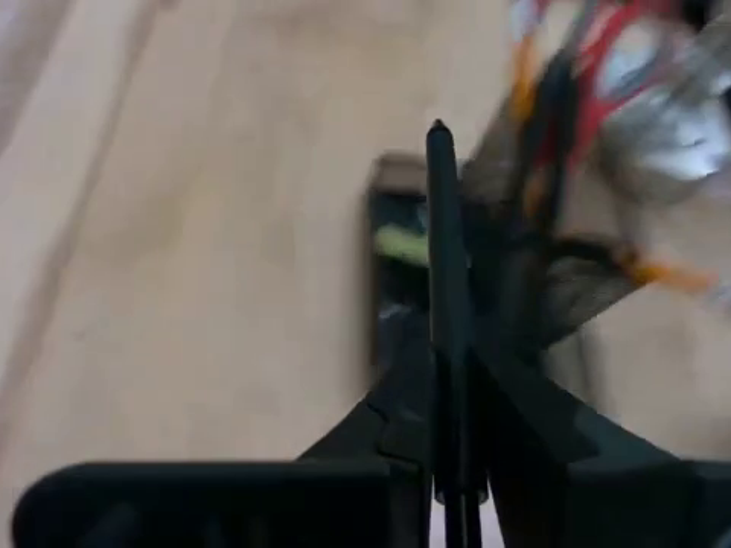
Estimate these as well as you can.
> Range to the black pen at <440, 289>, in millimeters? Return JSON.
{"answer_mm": 108}
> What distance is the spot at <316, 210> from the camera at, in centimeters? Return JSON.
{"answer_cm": 29.5}
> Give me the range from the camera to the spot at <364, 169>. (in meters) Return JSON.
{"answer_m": 0.317}
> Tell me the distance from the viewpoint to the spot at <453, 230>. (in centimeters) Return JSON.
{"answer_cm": 11.9}
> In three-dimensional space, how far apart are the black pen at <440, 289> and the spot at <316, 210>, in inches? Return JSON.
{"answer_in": 7.8}
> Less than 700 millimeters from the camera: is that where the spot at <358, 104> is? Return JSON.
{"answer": true}
